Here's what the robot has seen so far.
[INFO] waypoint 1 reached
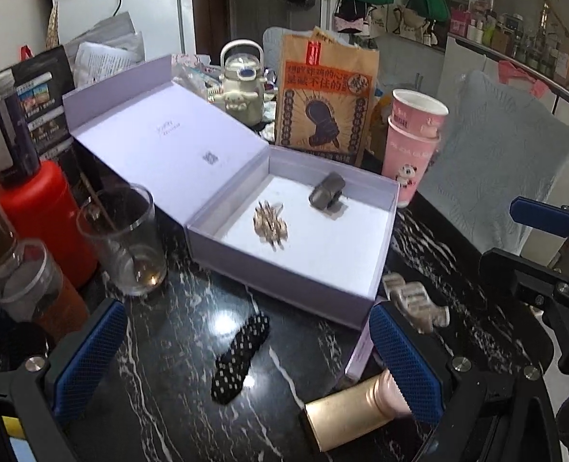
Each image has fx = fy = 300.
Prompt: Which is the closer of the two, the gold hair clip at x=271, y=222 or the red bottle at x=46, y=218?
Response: red bottle

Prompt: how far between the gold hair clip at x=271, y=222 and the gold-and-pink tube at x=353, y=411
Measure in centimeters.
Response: 25.6

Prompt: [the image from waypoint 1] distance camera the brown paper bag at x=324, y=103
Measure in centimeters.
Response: 43.4

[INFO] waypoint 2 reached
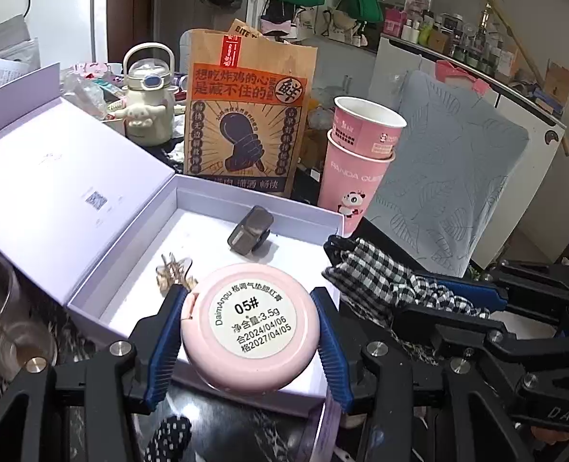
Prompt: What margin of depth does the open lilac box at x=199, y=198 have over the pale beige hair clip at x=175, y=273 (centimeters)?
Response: 10.2

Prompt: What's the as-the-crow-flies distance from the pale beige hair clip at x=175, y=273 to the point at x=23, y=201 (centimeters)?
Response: 17.9

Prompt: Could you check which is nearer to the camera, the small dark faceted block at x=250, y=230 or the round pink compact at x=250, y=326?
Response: round pink compact

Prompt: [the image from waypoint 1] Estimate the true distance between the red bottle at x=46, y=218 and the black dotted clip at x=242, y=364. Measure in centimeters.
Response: 25.4

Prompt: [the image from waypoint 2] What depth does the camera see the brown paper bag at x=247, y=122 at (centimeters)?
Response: 34.6

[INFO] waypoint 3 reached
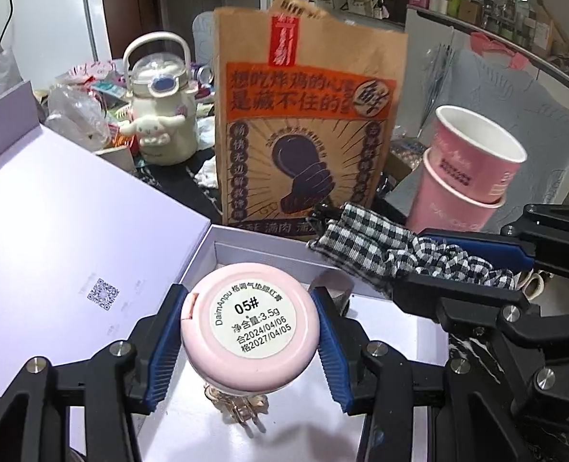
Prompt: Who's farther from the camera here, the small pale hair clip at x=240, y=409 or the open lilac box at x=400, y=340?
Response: open lilac box

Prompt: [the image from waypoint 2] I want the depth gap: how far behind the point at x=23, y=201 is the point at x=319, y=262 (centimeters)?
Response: 16.3

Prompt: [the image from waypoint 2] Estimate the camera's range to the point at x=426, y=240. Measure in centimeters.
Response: 82.0

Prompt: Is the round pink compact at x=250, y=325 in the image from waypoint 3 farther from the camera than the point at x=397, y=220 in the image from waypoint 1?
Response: no

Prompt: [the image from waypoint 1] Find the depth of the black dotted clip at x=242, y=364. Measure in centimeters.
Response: 26.3

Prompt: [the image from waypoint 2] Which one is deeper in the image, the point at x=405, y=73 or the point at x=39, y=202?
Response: point at x=405, y=73

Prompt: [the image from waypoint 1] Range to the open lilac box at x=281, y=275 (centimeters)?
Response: 30.9

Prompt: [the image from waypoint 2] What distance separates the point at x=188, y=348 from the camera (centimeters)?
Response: 8.7

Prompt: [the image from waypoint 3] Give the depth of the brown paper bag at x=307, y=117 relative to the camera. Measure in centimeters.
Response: 21.9

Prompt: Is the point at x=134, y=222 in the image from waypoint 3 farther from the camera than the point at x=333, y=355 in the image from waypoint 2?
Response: yes

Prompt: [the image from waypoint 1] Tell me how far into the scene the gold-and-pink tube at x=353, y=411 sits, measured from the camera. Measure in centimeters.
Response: 21.3

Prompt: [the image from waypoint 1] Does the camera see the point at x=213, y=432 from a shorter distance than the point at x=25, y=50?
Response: yes

